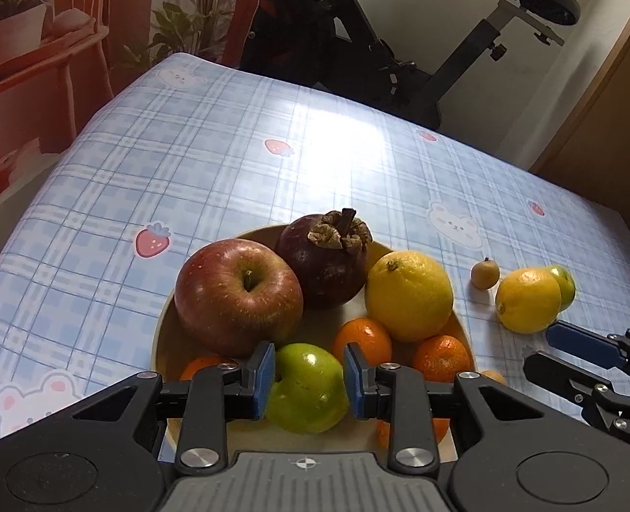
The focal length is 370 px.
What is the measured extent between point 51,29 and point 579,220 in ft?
2.795

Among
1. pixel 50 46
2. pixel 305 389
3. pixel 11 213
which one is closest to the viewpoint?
pixel 305 389

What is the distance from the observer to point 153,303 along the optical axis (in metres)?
0.191

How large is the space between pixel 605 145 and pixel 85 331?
0.750 metres

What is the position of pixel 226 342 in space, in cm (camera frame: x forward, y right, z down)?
(14.3, -3.6, 3.5)

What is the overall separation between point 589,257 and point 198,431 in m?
0.481

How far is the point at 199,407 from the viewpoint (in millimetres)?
76

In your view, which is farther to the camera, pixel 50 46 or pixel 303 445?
pixel 50 46

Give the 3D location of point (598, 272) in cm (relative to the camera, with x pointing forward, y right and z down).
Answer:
(35.7, 35.4, 1.8)

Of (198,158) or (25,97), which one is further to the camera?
(25,97)

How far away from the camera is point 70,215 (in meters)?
0.204

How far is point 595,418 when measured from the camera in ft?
0.350

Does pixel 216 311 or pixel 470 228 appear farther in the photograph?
pixel 470 228

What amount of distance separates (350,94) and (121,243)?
3.068ft

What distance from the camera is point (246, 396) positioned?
0.304 feet

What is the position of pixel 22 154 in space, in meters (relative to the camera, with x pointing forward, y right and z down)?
(0.471, -0.510, -0.180)

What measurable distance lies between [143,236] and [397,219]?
0.650 feet

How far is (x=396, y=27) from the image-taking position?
965mm

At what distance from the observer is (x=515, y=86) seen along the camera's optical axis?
0.902 meters

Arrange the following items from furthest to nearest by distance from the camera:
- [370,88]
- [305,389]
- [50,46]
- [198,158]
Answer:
[370,88] → [50,46] → [198,158] → [305,389]

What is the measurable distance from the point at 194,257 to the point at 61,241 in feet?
0.384

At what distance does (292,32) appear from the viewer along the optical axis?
897 millimetres

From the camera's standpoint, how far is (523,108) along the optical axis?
93.3cm
